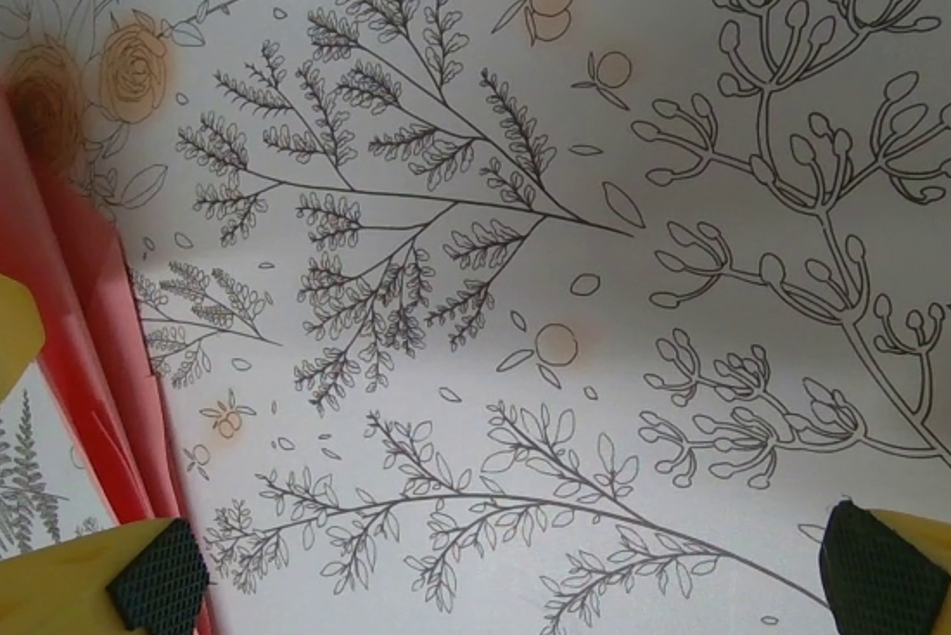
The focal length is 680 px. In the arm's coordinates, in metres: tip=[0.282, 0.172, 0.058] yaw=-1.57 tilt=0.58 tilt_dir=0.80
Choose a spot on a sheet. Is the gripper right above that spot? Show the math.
Sheet: at (585, 227)
Spot straight below the gripper: (612, 456)
Offset right in the picture: about -0.005 m
Offset up in the picture: about 0.045 m
Picture right, in the arm's axes = (cos(yaw), sin(yaw)) = (cos(-1.57), sin(-1.57)) = (0.001, -1.000)
Picture up, in the arm's axes = (-sin(yaw), cos(yaw)) = (1.000, 0.001)
Move = offset right * picture right + offset up * picture up = -0.005 * (0.001, -1.000) + 0.045 * (1.000, 0.001) = (0.045, 0.005) m
Goal = tip + move = (0.282, 0.172) + (0.045, 0.005) = (0.327, 0.177) m
Distance to move = sqrt(0.045^2 + 0.005^2) = 0.045 m
Lined up (within 0.02 m)? 0.045 >= 0.02, so no
